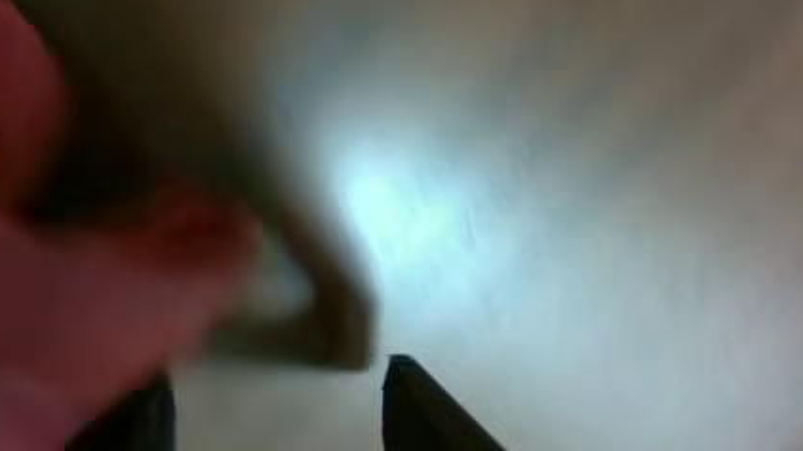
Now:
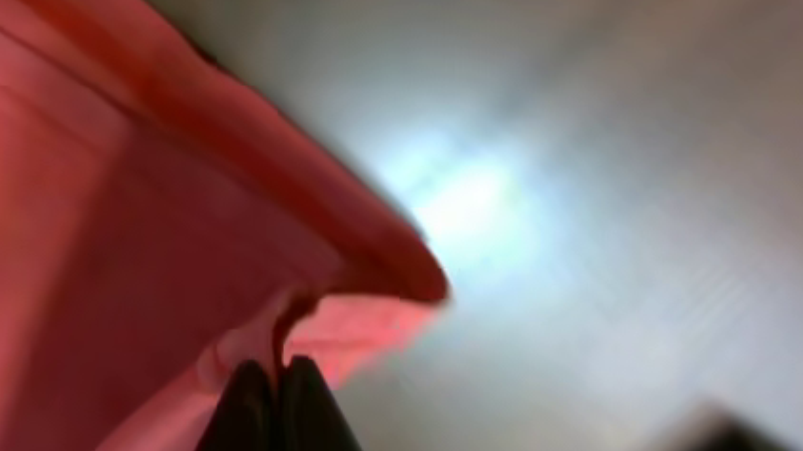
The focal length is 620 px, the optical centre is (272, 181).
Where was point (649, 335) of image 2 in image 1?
[735, 292]
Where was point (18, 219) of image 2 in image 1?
out of view
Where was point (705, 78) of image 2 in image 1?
out of view
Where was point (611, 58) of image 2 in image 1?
out of view
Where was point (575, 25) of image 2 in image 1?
out of view
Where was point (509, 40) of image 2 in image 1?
out of view
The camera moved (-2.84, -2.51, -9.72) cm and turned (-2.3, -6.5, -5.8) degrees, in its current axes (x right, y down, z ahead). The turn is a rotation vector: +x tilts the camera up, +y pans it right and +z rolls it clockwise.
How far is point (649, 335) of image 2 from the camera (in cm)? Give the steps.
Same point in image 1: (735, 292)
Lens distortion: small
Without the rotation = (735, 292) rotated by (2.3, 6.5, 5.8) degrees = (836, 330)
Parallax in x = 836 − 649 = 187 px
Pixels from centre = 836 − 272 = 564 px
Depth = (focal length × move right − pixels from centre × move ahead) ÷ parallax = (620 × (-2.84) − 564 × (-9.72)) ÷ 187 = (-1760.8 − (-5482.08)) ÷ 187 = 3721.28 ÷ 187 = 19.9 cm
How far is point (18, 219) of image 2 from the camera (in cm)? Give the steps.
Same point in image 1: out of view, so can't triangulate
Depth by eye ≈ 16.4 cm
